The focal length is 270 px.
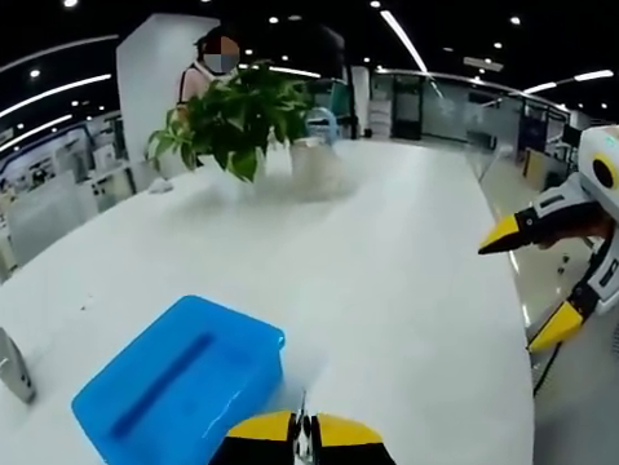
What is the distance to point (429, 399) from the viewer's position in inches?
7.32

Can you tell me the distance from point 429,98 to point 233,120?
593.5 centimetres

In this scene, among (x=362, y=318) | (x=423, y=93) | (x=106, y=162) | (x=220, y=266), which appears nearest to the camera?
(x=362, y=318)

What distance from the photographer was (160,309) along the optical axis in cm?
31.2

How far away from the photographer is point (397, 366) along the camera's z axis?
0.223 metres

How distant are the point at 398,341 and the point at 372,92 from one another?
238.76 inches

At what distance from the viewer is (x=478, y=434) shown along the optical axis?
14.5 centimetres

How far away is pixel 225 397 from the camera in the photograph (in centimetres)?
20.0

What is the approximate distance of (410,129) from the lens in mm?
5392

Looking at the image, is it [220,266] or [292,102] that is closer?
[220,266]

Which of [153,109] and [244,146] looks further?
[153,109]

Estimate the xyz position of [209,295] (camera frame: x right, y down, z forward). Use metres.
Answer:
(-0.132, 0.080, 0.336)

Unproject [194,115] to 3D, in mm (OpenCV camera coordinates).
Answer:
(-251, -272, 535)

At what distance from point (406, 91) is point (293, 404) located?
6.224m

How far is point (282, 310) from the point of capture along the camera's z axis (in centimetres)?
30.4

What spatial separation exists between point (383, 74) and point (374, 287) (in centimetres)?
606.2

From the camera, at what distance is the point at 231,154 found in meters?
0.559

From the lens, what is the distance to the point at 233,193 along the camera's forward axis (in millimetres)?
725

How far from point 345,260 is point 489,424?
287 millimetres

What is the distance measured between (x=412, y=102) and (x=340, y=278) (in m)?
6.020

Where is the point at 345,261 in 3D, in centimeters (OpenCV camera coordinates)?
(5.2, 4.1, 38.8)

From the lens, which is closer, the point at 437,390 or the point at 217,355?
the point at 437,390

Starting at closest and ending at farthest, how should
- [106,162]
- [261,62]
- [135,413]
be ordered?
1. [135,413]
2. [261,62]
3. [106,162]
